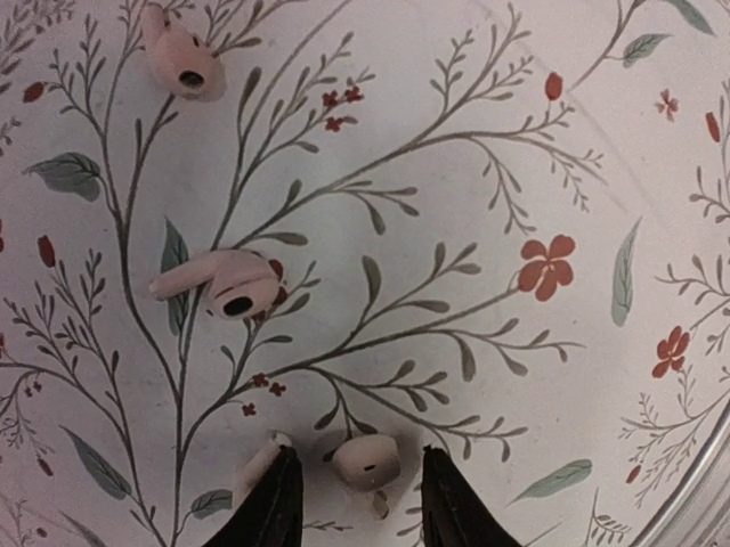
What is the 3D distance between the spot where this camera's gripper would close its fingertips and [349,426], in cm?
1.1

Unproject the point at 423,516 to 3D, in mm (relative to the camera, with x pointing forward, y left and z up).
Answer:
(88, -16, -66)

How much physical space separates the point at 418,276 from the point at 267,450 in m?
0.06

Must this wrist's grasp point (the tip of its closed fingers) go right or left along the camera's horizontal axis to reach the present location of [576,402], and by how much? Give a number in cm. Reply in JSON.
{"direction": "right", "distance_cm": 6.4}

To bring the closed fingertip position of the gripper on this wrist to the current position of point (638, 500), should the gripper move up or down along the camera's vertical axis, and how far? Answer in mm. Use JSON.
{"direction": "down", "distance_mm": 42}

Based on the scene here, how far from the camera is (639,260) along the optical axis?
0.311 ft

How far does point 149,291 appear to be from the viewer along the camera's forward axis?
0.09 m

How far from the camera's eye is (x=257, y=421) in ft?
0.32

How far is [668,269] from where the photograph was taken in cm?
9.6

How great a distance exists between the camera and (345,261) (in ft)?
0.30

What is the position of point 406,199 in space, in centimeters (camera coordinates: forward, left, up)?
(9.0, -1.1, 1.6)

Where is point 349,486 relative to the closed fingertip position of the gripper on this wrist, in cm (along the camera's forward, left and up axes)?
(0.1, 0.4, -0.7)

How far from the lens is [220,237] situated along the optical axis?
8.9cm

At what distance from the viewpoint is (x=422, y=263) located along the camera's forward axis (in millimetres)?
92

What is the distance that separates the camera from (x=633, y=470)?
0.11 metres

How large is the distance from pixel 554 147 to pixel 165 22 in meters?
0.11

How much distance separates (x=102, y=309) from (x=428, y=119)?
99mm

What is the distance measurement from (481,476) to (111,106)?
149mm

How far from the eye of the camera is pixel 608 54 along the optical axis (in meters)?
0.09

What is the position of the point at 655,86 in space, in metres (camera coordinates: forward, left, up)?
(0.087, -0.091, 0.056)

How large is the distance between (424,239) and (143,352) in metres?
0.08

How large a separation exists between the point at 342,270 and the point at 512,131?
0.06 m
